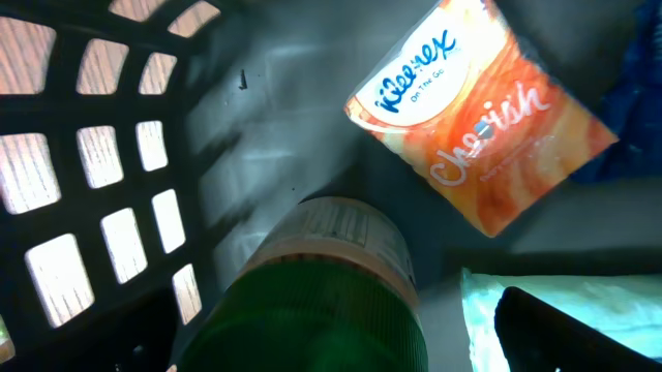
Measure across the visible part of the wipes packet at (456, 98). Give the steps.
Real span ≈ 6.8 cm
Edges: (404, 41), (544, 194)
Span in pixels = √((544 - 404)² + (194 - 41)²) = 207 px
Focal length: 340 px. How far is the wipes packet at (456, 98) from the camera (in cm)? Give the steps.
Distance = focal length × real span / span in pixels = 340 × 6.8 / 207 = 11.2 cm
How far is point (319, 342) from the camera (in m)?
0.069
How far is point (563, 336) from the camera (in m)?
0.067
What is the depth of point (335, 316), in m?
0.073
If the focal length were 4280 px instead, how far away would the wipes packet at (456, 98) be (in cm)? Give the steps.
Distance = focal length × real span / span in pixels = 4280 × 6.8 / 207 = 140.6 cm
